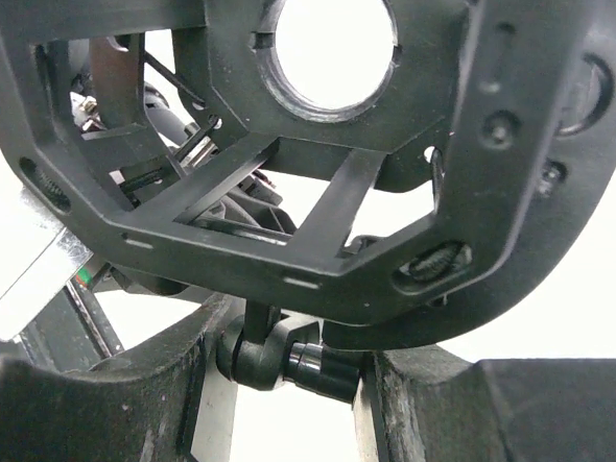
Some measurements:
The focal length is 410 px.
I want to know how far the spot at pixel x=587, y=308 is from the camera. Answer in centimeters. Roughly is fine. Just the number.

33

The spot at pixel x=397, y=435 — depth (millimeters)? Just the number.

30

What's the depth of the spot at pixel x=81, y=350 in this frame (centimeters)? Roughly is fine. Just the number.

40

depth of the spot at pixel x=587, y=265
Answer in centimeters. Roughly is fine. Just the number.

34

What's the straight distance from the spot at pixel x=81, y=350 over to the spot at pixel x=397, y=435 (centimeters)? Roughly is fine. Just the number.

45

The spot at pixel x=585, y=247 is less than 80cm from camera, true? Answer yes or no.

Yes.

